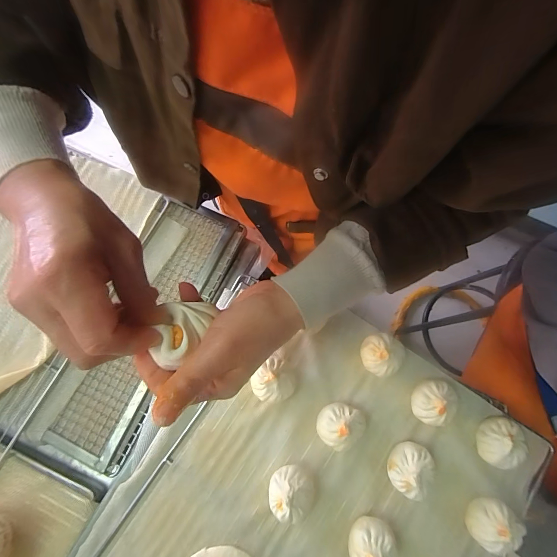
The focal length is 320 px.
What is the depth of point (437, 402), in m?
0.371
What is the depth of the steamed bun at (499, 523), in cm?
35.6
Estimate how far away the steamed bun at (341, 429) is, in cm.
38.6
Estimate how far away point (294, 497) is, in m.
0.344
